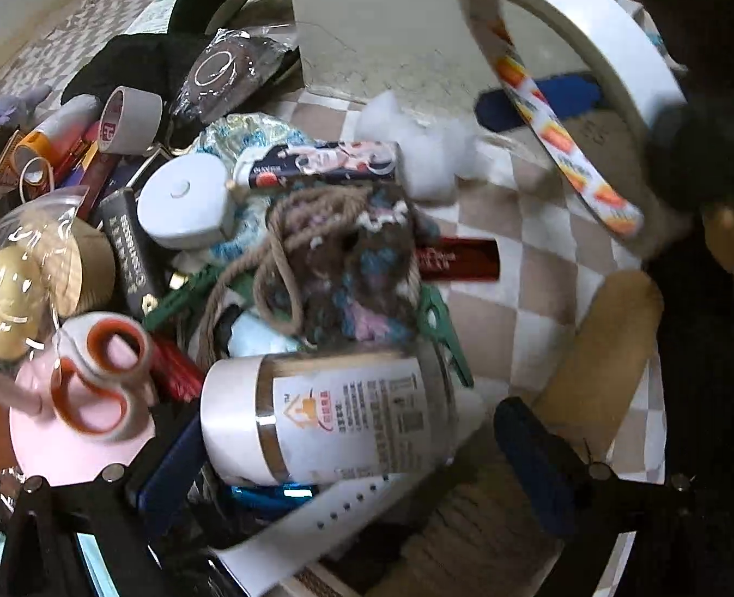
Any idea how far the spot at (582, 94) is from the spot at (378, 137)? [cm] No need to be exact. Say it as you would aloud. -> Eleven centimetres
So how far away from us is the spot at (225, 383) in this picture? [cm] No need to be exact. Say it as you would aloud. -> Ten centimetres
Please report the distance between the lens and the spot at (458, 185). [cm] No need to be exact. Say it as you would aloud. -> Eighteen centimetres
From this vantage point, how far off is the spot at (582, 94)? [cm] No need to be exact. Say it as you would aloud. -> Ten centimetres
